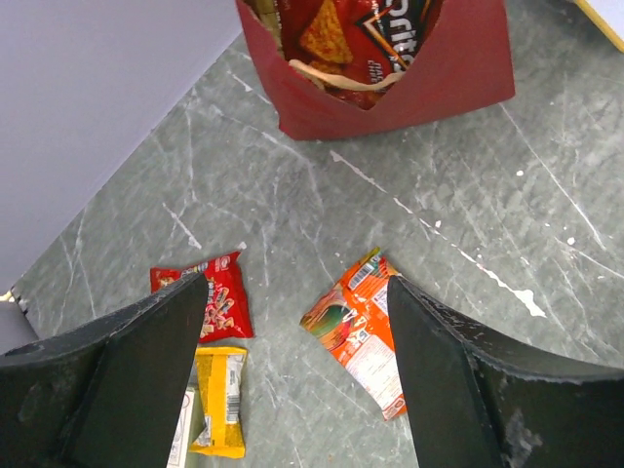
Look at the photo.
Would you say the paper bag at x=458, y=78 lies more than 30 cm from where the camera is?
(A) Yes
(B) No
A
What is the true 3D distance from the yellow packet at x=222, y=400 to the paper bag at x=458, y=78?
(A) 43.4 cm
(B) 74.1 cm
A
whats closer to the camera the orange packet at x=356, y=327 or point x=97, y=167
(A) the orange packet at x=356, y=327
(B) point x=97, y=167
A
